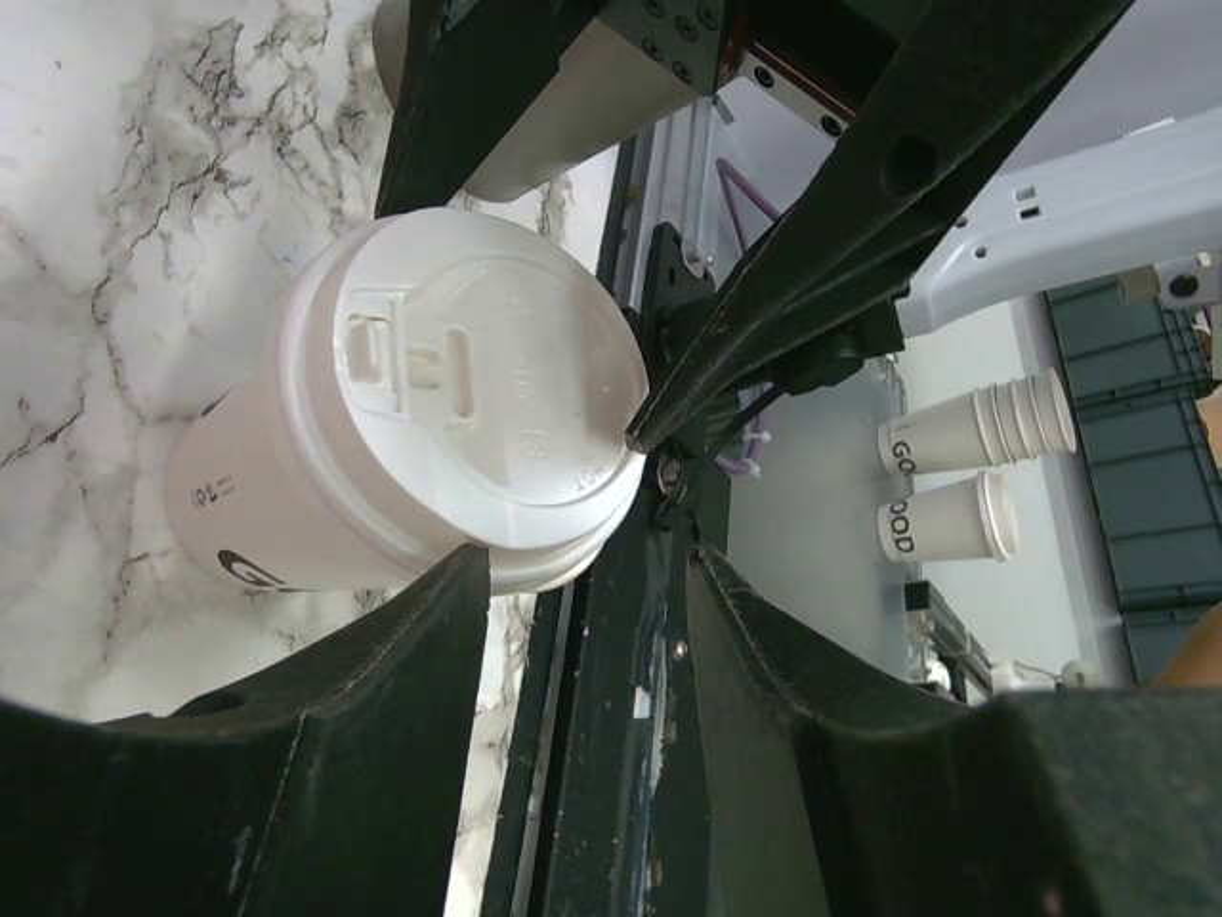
1. To crop the lid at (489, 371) out of this picture while leaving the cup in, which edge, left or right, should the crop come from?
[A] left [B] right
[A] left
2. Which of the image's two halves, left or right, should you print if you want the cup out of the print?
[A] left [B] right
[A] left
3. Reading the picture as a north-up map, is the lid further south than the cup?
[A] no [B] yes
[A] no
